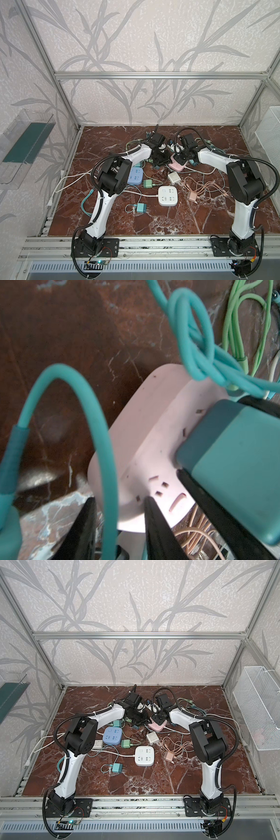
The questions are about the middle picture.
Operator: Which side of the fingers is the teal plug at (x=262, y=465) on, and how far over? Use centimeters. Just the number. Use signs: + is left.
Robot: -5.4
